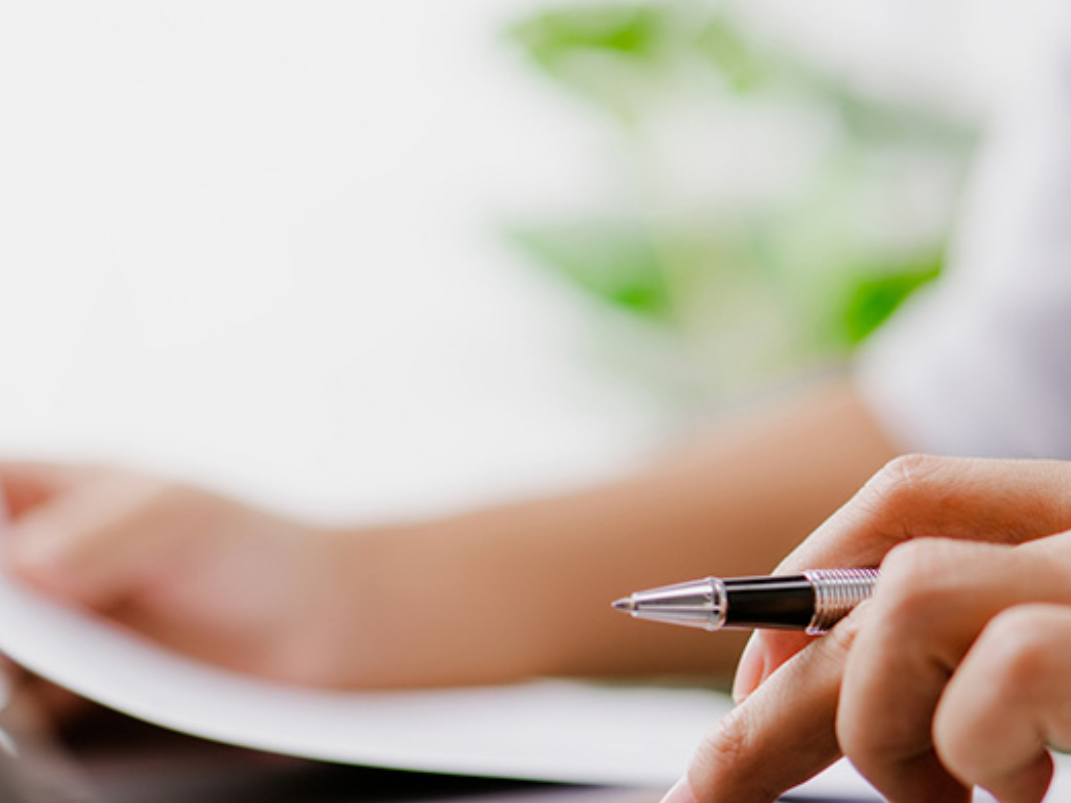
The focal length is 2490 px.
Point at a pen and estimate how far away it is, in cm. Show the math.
Position in the image: (754, 601)
Edges: (615, 607), (873, 586)
Apparent size = √((873 - 615)² + (607 - 586)²) = 259 px
Actual size ≈ 4.8 cm
Distance = focal length × actual size / apparent size = 2490 × 4.8 / 259 = 46.1 cm
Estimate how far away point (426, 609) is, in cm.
89.1
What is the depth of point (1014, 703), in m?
0.41
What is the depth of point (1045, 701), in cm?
40.5
